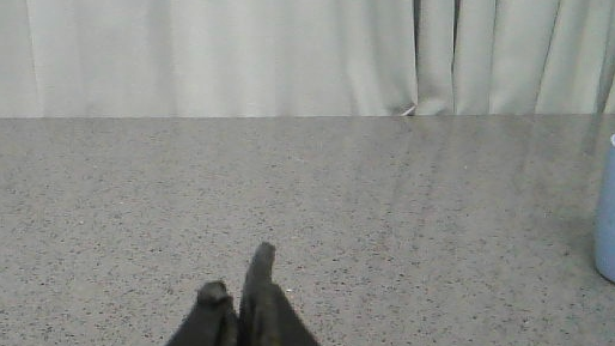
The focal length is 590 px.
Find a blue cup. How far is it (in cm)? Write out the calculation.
Pixel: (612, 224)
Edges: (612, 137), (612, 280)
Span in the image = 280 - 137 = 143 px
True span ≈ 11.0 cm
Depth = focal length · true span / span in the image = 590 · 11.0 / 143 = 45.4 cm
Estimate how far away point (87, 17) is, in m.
0.757
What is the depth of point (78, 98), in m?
0.804
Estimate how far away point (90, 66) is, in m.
0.785
